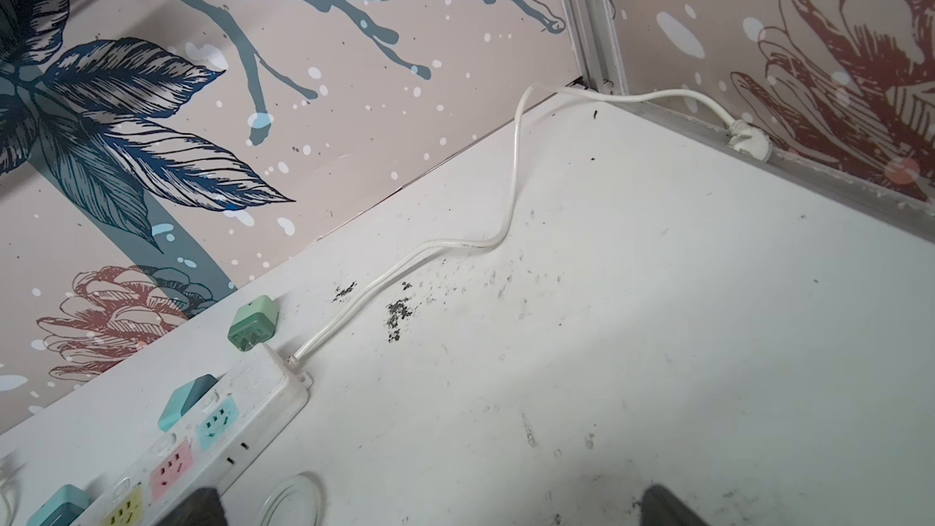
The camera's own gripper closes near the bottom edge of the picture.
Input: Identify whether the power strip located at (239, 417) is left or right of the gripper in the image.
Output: left
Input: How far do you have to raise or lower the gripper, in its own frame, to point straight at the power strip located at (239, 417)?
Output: down by 15.2 cm
